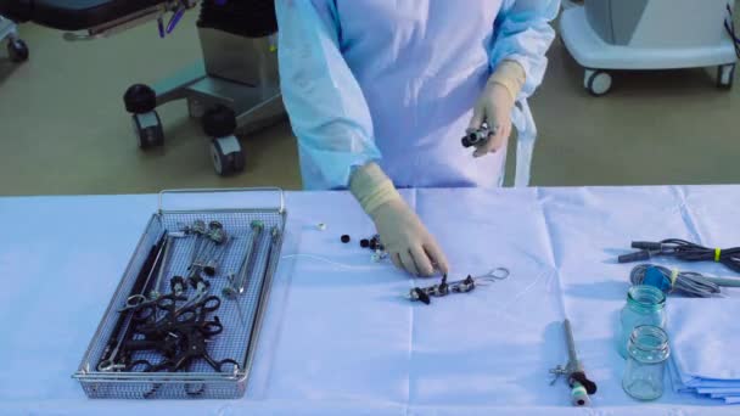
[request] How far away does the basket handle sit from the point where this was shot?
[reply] 2.2m.
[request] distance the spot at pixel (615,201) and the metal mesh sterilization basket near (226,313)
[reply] 0.7m.
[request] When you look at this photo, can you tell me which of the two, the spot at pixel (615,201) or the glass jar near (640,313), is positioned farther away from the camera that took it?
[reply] The spot at pixel (615,201).
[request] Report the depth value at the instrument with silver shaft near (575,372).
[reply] 1.7m.
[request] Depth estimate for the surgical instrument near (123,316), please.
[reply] 1.8m.
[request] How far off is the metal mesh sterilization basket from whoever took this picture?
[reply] 1.8m.
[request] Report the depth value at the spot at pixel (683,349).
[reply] 1.7m.
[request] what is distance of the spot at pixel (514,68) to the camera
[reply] 2.1m.
